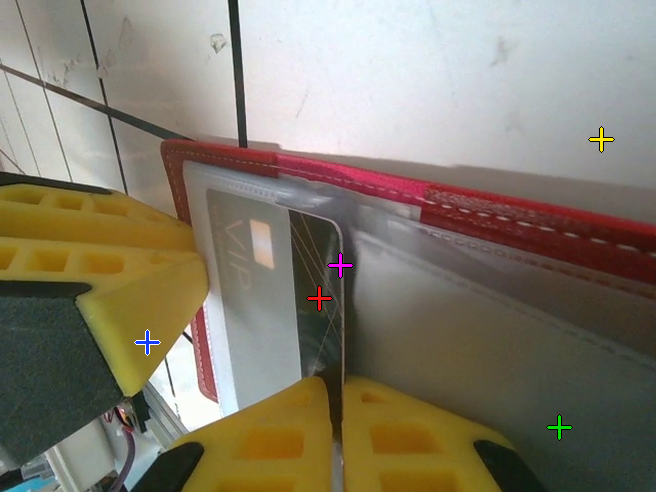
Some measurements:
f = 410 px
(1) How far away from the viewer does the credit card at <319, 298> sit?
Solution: 0.091 m
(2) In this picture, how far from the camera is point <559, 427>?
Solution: 0.065 m
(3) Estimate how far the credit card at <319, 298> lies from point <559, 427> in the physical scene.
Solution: 0.050 m
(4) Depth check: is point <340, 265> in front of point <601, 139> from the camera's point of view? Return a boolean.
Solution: False
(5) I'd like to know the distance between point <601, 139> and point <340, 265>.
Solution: 0.048 m
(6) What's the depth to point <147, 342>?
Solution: 0.107 m
